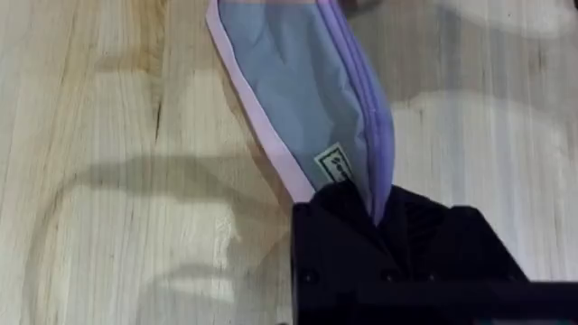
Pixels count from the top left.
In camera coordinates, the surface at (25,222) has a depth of 0.216 m.
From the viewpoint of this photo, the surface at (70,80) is 0.231 m away.
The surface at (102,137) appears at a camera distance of 0.231 m.
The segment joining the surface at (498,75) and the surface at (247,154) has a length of 0.239 m.
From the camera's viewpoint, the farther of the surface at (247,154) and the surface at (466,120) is the surface at (466,120).
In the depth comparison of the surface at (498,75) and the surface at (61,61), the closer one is the surface at (61,61).
